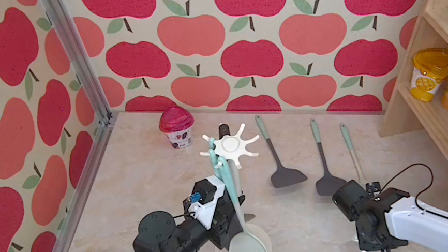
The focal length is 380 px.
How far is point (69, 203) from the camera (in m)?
1.08
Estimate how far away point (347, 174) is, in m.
1.08
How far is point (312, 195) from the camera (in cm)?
104.7
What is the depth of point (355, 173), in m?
1.08
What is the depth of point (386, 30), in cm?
105.6
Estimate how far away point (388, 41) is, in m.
1.09
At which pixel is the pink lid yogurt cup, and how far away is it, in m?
(175, 122), 1.072 m
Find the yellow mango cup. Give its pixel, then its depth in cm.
(432, 65), 90.9 cm
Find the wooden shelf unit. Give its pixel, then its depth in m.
(434, 99), 0.963 m
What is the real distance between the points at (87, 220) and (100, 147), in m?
0.27
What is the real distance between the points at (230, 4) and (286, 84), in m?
0.31
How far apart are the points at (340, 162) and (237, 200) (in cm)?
51.1
